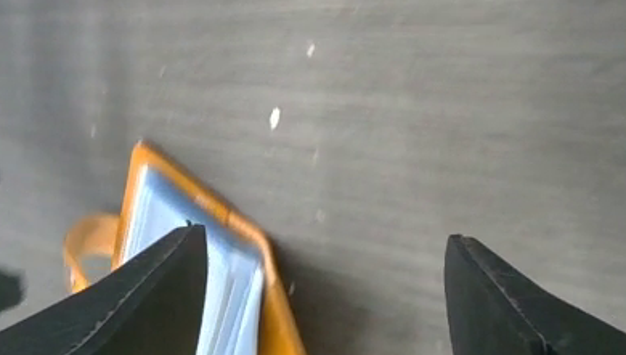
### Give me the range from the camera to the spot at pixel (308, 354).
25.4 centimeters

### Give me the range from the camera to the spot at pixel (618, 158).
16.9 centimeters

### Give me the range from the camera to the spot at pixel (305, 193).
23.9 centimeters

### Give me the range from the camera to the spot at pixel (146, 10).
27.4 centimeters

### Give me the range from the camera to the spot at pixel (7, 37).
34.9 centimeters

### Give me the range from the camera to the spot at pixel (254, 188).
25.5 centimeters

### How far back from the lens is the spot at pixel (435, 338)?
21.6 centimeters

